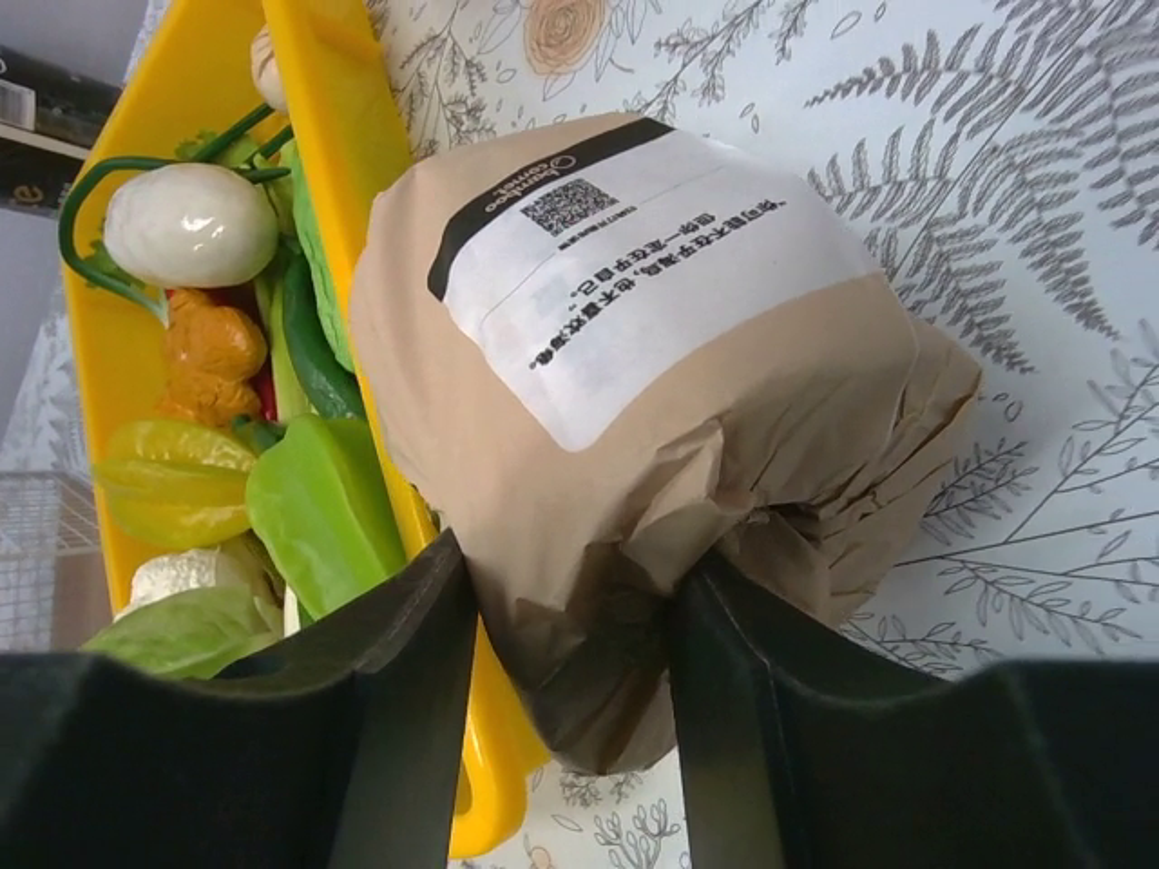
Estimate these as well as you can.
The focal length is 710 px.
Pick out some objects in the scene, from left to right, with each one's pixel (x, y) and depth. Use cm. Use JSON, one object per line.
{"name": "white wire basket", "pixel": [46, 518], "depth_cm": 61.4}
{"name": "green leafy vegetable", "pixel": [98, 259], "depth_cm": 39.5}
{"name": "garlic bulb", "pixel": [158, 578], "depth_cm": 29.8}
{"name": "white egg-shaped vegetable", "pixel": [178, 225], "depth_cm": 28.9}
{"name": "yellow plastic bin", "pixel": [192, 78], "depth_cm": 34.6}
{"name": "green leafy vegetable", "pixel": [196, 632], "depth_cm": 26.7}
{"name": "orange ginger root", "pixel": [212, 350], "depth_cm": 32.2}
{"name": "white egg-shaped vegetable", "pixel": [265, 71], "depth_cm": 29.5}
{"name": "green bell pepper", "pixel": [317, 498], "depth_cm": 21.4}
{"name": "green cucumber", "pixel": [334, 391], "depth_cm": 27.1}

